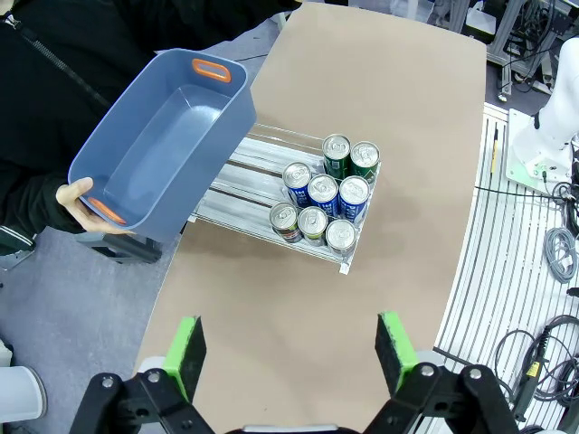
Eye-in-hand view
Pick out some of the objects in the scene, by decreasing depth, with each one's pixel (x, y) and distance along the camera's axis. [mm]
- green soda can: [336, 148]; 566 mm
- silver soda can: [283, 217]; 565 mm
- blue soda can: [297, 176]; 564 mm
- green soda can: [365, 155]; 554 mm
- silver soda can: [312, 221]; 554 mm
- blue soda can: [322, 189]; 550 mm
- silver soda can: [341, 234]; 541 mm
- blue soda can: [355, 190]; 540 mm

